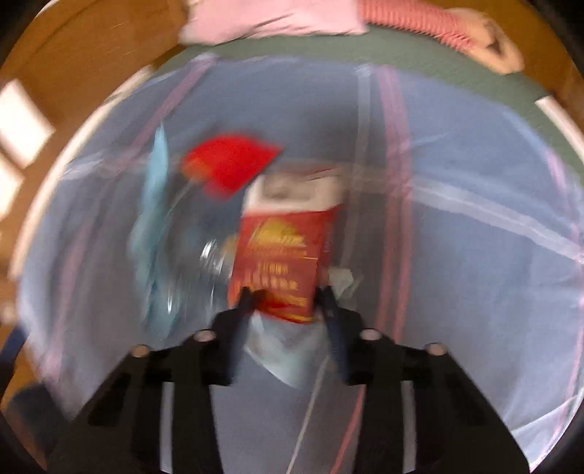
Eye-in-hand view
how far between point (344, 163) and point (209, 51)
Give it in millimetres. around 580 millimetres
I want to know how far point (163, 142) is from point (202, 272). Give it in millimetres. around 201 millimetres
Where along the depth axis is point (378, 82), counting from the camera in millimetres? around 246 millimetres
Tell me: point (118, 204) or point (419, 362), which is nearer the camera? point (419, 362)
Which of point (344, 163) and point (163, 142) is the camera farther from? point (163, 142)
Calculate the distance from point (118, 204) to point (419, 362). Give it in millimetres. around 307 millimetres
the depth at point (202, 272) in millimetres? around 163 millimetres
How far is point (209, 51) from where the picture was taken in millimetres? around 435 millimetres
